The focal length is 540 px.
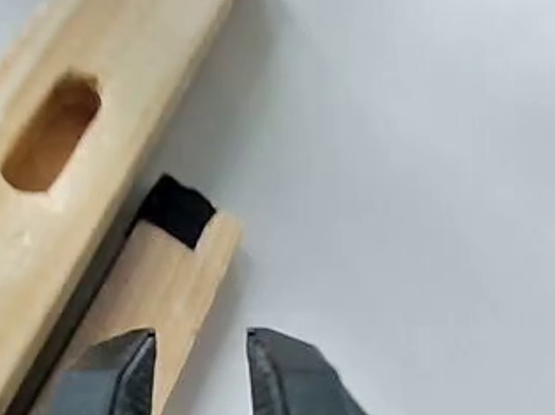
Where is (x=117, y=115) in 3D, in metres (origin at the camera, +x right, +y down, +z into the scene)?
(-0.036, -0.020, 0.125)

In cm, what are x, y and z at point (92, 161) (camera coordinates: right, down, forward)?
(-4.0, -1.0, 11.7)

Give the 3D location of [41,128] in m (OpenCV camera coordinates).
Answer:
(-0.052, -0.017, 0.119)

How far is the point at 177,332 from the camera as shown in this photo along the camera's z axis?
12.2 centimetres

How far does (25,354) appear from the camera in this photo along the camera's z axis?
9.5cm

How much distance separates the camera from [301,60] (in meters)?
0.189

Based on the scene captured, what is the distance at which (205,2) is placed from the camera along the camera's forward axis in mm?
149

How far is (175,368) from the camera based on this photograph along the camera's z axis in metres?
0.117

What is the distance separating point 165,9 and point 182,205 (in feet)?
0.156

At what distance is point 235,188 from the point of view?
157mm

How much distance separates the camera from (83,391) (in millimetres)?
67

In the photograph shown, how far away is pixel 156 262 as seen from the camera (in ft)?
0.418

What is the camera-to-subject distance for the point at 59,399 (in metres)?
0.065
